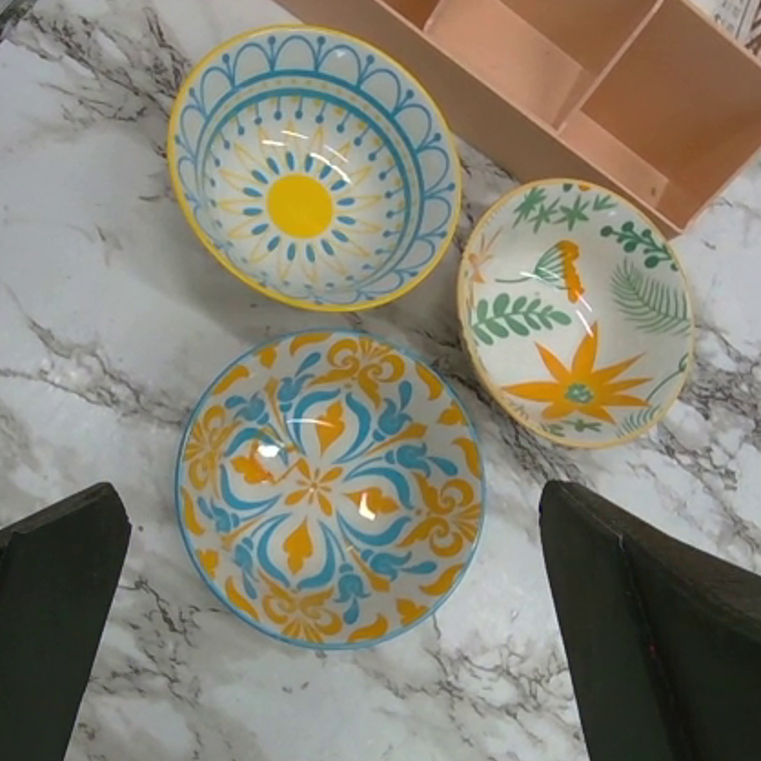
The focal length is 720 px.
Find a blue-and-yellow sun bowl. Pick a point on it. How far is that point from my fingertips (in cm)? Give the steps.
Where the fingertips would meet: at (332, 497), depth ~ 14.9 cm
Blue-and-yellow sun bowl: at (314, 157), depth ~ 33.1 cm
Forward = object depth - fingertip depth = 33.1 - 14.9 = 18.2 cm
Right of the fingertips ~ -1.8 cm
Down from the fingertips ~ -13.5 cm
Total distance = sqrt(forward**2 + right**2 + down**2) = sqrt(18.2**2 + (-1.8)**2 + (-13.5)**2) = 22.7 cm
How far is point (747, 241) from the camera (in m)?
0.425
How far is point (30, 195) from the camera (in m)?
0.305
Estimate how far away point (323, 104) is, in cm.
32.1
